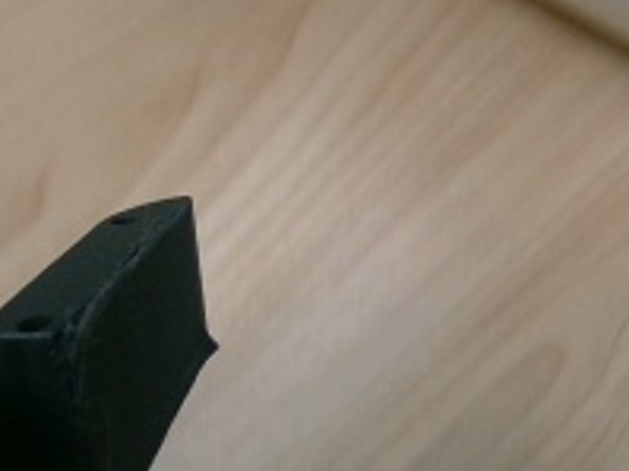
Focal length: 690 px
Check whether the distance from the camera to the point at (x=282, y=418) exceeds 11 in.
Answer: no
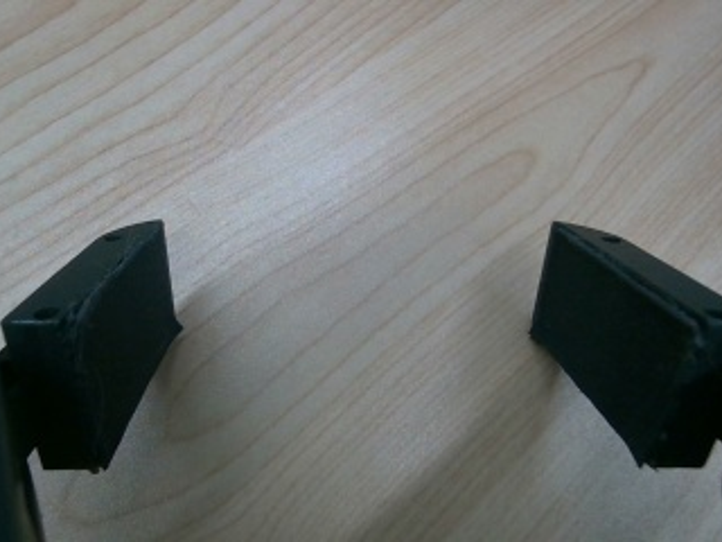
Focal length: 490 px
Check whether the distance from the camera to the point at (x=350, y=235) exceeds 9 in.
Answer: no
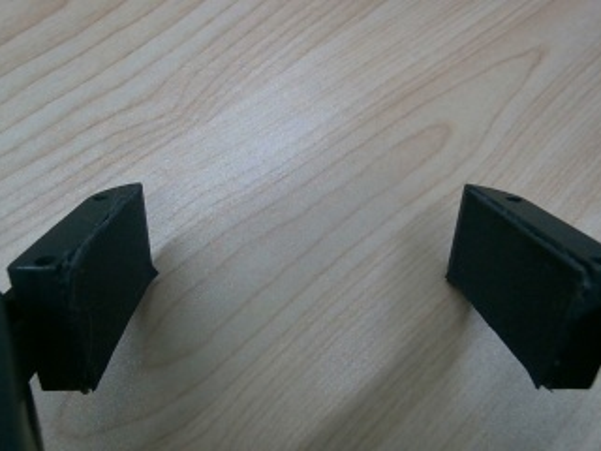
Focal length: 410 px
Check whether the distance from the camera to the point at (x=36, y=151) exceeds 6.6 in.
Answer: no
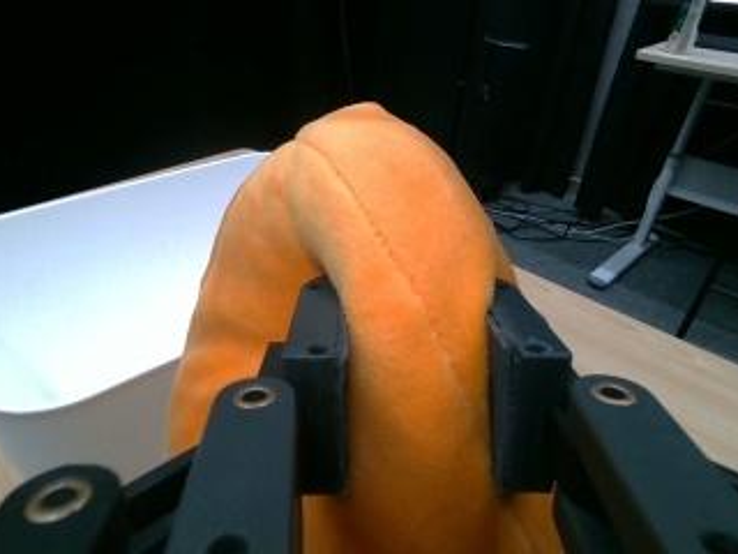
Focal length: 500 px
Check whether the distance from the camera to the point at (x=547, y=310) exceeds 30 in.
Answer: no
